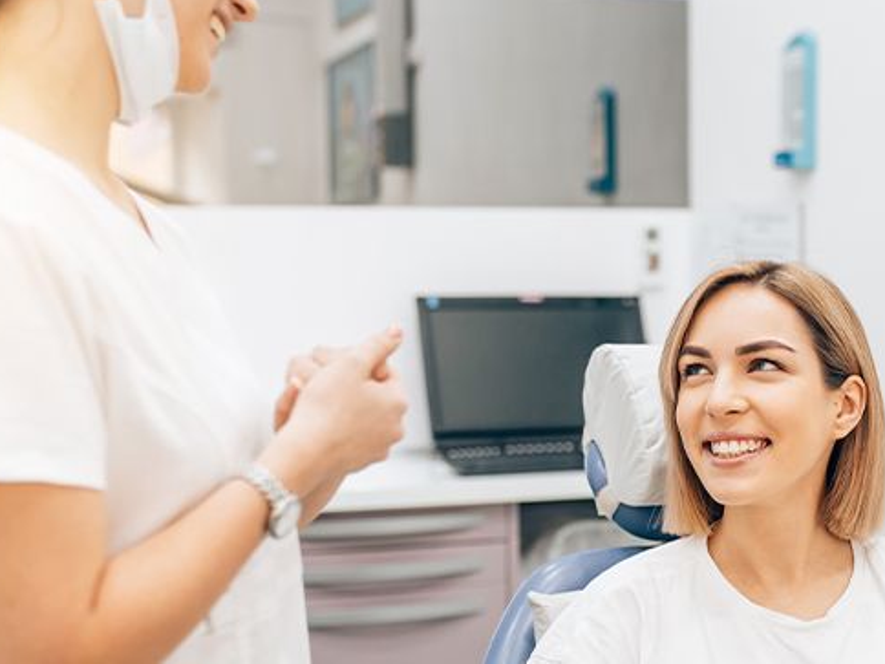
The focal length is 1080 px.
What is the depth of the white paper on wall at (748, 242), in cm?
264.8
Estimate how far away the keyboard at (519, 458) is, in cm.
249.4
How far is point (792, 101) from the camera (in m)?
2.40
